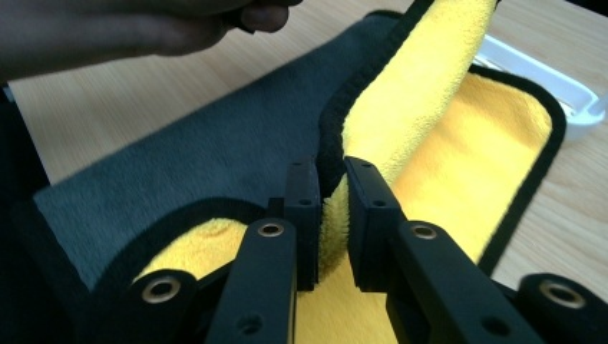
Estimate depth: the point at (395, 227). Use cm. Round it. ~8 cm.
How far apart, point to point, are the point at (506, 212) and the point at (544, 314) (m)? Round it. ~0.16 m.
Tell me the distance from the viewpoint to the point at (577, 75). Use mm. ~300 mm.
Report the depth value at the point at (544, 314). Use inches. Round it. ~2 in.
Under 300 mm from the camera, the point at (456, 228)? Yes.
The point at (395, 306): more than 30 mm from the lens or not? Yes.
